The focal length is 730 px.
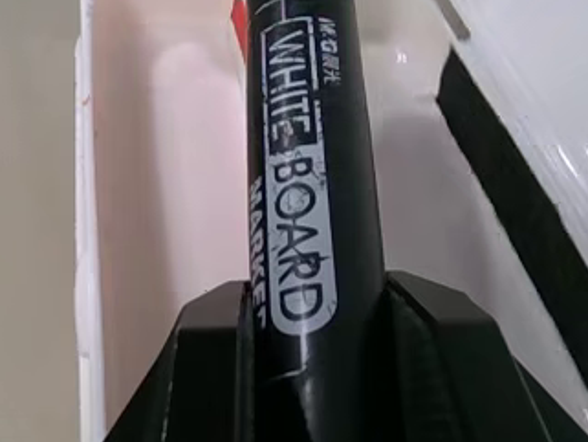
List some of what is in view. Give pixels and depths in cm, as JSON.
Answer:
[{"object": "red marker", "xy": [299, 173], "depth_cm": 9.7}]

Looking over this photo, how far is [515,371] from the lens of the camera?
0.229 ft

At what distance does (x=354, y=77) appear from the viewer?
11.2cm

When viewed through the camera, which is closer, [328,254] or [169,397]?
[169,397]

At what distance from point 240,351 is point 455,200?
0.111 m

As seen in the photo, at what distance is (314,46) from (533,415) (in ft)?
0.215

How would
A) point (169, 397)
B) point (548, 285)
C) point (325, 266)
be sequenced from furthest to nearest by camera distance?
1. point (548, 285)
2. point (325, 266)
3. point (169, 397)

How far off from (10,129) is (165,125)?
0.139 feet

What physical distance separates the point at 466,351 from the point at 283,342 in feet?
0.073

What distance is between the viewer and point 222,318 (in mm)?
81

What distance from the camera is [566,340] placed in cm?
14.4

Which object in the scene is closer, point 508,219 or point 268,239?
point 268,239

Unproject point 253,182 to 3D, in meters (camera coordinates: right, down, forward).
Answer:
(-0.006, -0.005, 0.102)

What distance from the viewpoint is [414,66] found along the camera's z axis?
200 mm

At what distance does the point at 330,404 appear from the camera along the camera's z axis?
0.080m

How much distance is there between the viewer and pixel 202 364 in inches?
2.83

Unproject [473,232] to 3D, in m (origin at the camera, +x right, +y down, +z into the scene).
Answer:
(0.041, 0.003, 0.169)

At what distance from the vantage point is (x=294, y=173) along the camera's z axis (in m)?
0.097
